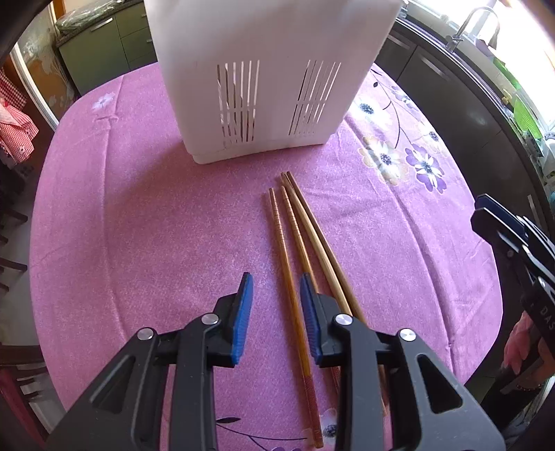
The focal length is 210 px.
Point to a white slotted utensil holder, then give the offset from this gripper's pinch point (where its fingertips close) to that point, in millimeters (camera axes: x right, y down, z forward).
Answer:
(271,69), offset (-2, -125, -32)

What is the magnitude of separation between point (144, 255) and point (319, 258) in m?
0.135

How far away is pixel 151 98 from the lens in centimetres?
19.8

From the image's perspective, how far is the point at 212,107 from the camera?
115mm

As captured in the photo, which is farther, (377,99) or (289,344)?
(377,99)

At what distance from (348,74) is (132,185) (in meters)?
0.196

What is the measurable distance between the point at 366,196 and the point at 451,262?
130 mm

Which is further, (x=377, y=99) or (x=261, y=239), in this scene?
(x=377, y=99)

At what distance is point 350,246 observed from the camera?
165 millimetres

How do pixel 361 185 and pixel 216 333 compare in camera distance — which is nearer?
pixel 216 333

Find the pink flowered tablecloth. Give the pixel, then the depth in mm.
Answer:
[139,208], 153 mm

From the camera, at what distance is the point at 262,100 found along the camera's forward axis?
0.122 meters

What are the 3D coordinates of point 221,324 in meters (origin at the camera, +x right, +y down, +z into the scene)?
(-0.022, 0.039, 0.078)

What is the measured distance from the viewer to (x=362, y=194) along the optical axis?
182 mm

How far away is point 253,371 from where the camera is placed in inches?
4.93

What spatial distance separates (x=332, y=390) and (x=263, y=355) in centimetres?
6.4

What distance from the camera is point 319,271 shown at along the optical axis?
155 mm

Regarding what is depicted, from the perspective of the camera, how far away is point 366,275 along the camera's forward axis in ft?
0.519

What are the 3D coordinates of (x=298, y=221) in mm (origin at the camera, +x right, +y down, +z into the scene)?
(17, -5, 166)
